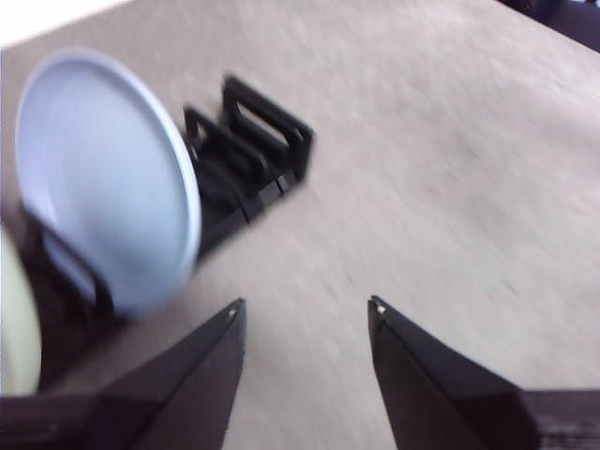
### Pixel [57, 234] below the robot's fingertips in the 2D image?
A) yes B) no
B)

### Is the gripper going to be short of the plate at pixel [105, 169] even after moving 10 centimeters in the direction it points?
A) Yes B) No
A)

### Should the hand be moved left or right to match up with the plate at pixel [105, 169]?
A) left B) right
A)

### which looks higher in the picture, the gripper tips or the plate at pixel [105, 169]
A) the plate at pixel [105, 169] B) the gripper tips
A)

